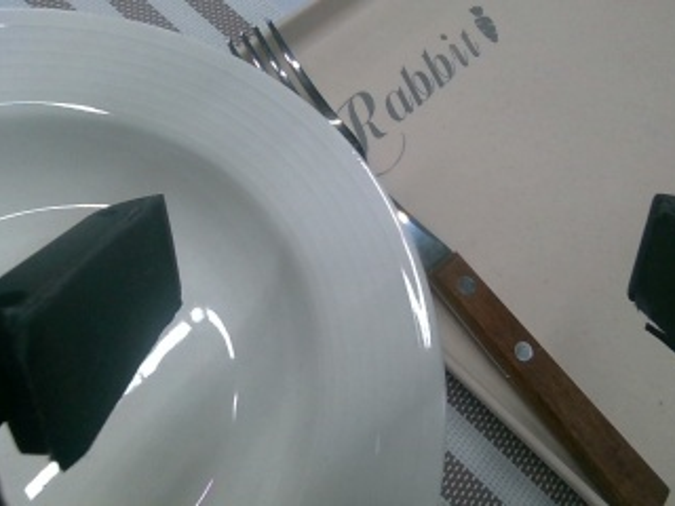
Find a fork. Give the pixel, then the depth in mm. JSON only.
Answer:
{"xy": [484, 310], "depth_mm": 141}

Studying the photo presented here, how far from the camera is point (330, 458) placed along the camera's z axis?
0.115 metres

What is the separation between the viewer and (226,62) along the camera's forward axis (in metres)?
0.141

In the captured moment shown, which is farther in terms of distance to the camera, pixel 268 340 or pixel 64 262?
pixel 268 340

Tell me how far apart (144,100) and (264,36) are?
6.8 centimetres

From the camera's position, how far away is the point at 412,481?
10.8cm

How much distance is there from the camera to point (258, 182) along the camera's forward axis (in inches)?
5.36

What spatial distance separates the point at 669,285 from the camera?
0.074m

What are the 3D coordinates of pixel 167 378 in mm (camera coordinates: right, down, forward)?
(-49, 36, 137)

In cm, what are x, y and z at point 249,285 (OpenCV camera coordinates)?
(-2.6, 1.0, 14.2)

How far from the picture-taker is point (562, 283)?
15.9 cm

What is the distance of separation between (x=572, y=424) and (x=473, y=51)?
14.9 cm

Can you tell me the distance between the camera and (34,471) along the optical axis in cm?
12.9

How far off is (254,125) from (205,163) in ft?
0.060

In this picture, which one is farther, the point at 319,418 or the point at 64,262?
the point at 319,418

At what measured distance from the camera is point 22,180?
0.478 feet

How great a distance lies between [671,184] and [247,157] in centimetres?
16.6

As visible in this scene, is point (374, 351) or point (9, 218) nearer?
point (374, 351)
